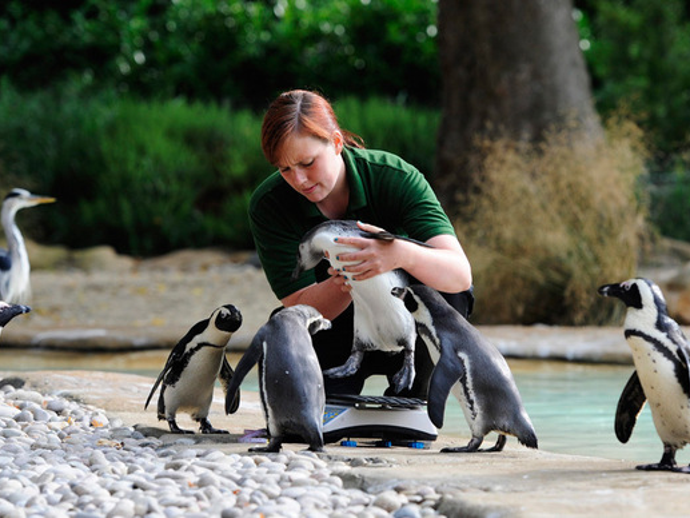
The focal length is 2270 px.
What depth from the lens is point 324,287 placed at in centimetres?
759

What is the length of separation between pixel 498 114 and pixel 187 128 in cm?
792

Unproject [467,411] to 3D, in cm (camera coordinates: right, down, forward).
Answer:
(38, 47, 702)

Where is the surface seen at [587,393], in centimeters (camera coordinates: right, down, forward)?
(129, 71, 1213)

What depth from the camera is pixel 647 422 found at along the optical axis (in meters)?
10.3

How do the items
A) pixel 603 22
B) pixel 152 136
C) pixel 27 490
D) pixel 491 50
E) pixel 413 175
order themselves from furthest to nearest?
pixel 603 22 > pixel 152 136 > pixel 491 50 > pixel 413 175 > pixel 27 490

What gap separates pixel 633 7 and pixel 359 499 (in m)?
27.8

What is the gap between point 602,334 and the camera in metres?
14.2

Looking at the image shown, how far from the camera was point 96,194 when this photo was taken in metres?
26.6

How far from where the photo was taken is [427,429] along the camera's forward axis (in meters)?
7.48

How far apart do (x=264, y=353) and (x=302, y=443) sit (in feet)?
1.96

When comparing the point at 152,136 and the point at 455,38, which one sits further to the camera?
the point at 152,136

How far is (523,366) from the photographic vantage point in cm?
1363

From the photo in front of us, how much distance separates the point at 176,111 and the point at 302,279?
66.9 feet

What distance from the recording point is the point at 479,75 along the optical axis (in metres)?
20.6

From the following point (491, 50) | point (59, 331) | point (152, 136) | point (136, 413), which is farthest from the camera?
point (152, 136)

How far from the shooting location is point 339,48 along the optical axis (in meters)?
32.1

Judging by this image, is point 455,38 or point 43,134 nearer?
point 455,38

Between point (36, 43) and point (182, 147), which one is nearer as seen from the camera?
point (182, 147)

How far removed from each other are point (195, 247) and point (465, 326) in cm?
1924

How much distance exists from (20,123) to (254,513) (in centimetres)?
2180

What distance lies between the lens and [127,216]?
83.4ft

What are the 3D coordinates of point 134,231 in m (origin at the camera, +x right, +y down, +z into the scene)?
(-2.41, -0.31, 25.99)
